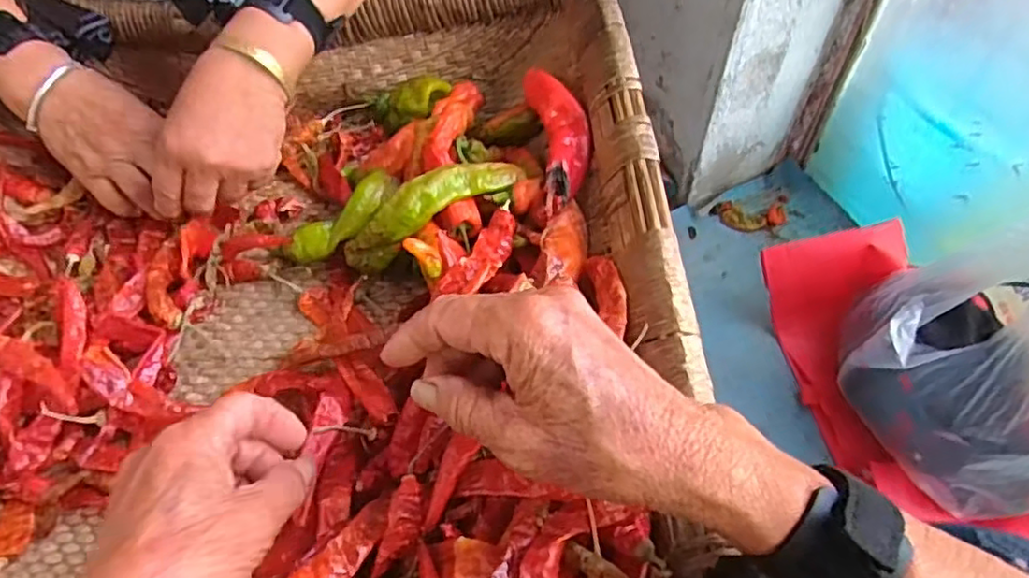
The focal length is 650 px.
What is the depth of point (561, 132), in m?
0.435
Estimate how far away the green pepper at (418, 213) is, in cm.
43.1
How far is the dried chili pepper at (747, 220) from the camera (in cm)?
105.0
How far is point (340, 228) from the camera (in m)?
0.446
